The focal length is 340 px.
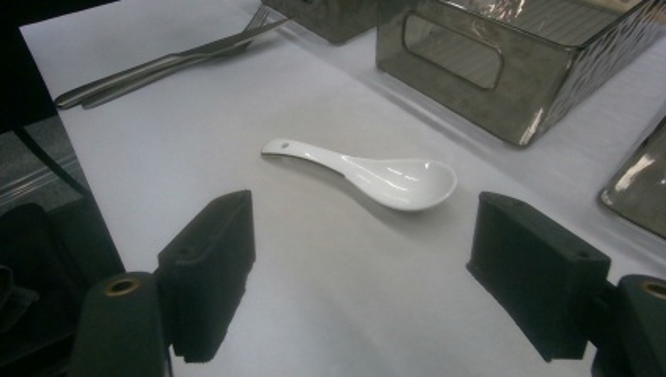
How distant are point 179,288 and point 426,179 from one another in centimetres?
17.8

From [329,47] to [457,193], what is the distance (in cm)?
20.3

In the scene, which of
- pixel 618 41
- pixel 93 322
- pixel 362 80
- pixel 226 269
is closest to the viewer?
pixel 93 322

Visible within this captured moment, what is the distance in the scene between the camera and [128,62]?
0.337 meters

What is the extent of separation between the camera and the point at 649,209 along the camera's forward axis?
0.183m

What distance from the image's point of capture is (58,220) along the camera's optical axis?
29.4 cm

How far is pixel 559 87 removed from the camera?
19.8 cm

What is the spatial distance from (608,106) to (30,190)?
1592 millimetres

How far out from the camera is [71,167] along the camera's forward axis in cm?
125.8

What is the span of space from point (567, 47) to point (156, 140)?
278 mm

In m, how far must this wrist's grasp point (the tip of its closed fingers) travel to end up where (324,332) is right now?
0.086

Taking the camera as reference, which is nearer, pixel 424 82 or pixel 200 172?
pixel 200 172

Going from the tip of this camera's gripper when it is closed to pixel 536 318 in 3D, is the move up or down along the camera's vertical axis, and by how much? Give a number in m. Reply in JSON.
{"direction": "down", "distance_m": 0.023}

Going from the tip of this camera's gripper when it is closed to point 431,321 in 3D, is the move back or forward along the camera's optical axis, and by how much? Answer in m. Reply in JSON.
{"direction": "forward", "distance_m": 0.057}

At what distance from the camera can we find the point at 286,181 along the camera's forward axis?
0.231m

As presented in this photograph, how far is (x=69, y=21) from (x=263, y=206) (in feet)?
1.255

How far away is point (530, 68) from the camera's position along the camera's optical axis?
0.652ft

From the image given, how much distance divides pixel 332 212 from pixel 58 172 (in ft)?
4.556

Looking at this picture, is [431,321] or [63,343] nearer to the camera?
[431,321]

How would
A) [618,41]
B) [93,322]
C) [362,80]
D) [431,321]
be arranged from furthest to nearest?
[362,80]
[618,41]
[431,321]
[93,322]

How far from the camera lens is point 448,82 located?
0.824 feet

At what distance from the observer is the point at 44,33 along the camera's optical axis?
1.251 feet

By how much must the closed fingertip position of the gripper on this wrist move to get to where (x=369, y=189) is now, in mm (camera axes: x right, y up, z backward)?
(15, 6, -108)

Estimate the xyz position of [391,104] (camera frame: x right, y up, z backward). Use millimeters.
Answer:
(48, 68, -277)

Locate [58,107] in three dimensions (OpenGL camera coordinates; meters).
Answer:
(-0.237, 0.070, -0.293)

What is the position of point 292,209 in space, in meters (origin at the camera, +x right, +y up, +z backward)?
(-0.025, -0.013, -0.216)

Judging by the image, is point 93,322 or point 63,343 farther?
point 63,343
